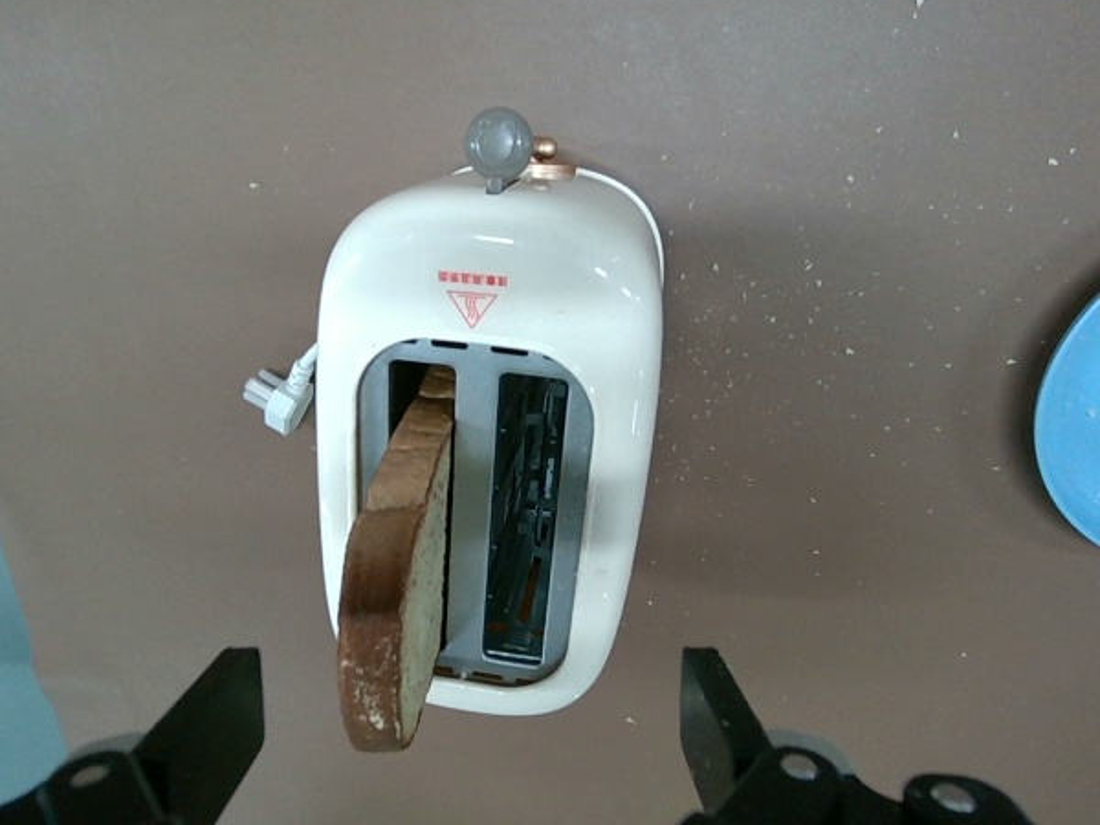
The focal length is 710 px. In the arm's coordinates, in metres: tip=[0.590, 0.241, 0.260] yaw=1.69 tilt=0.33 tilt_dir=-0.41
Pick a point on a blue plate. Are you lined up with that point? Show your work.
Blue plate: at (1069, 395)
Going straight down, the gripper lands at: (544, 441)
Error right in the image: about 0.260 m
Error up in the image: about -0.024 m (measured parallel to the ground, though from here the point appears above the landing spot)
Image right, in the arm's axes = (cos(yaw), sin(yaw)) = (cos(1.69), sin(1.69)) = (-0.119, 0.993)
Image up, in the arm's axes = (-sin(yaw), cos(yaw)) = (-0.993, -0.119)
Move = error right * image right + error up * image up = 0.260 * (-0.119, 0.993) + (-0.024) * (-0.993, -0.119) = (-0.007, 0.261) m
Target = tip + move = (0.590, 0.241) + (-0.007, 0.261) = (0.583, 0.502) m
Distance to move = sqrt((-0.007)^2 + 0.261^2) = 0.261 m
Lined up (within 0.02 m)? 0.261 >= 0.02, so no
